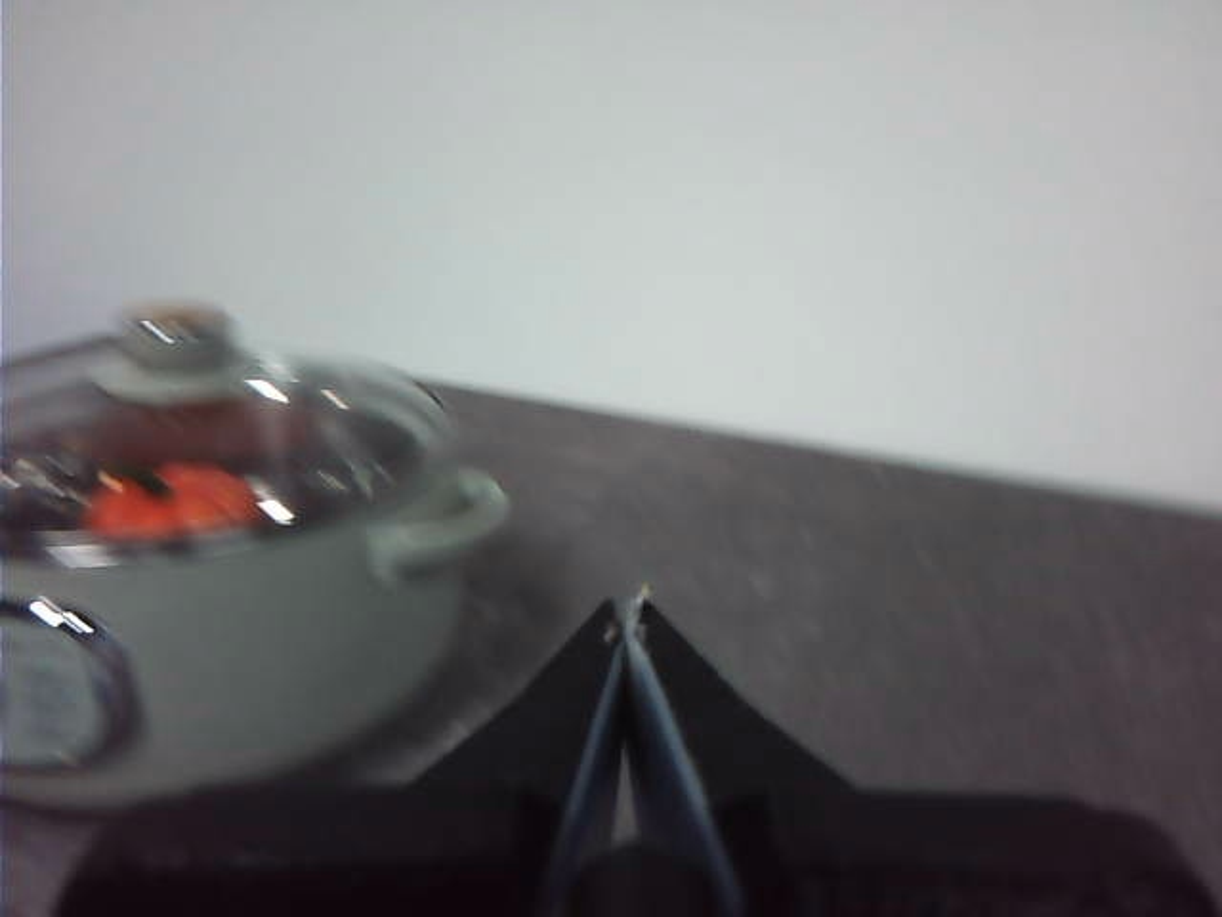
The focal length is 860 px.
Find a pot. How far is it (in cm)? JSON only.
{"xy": [231, 633], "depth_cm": 32.6}
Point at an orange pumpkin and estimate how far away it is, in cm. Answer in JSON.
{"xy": [174, 501], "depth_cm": 40.2}
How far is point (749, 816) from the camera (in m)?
0.064
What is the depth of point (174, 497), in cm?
40.4
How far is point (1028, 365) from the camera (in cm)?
73.6
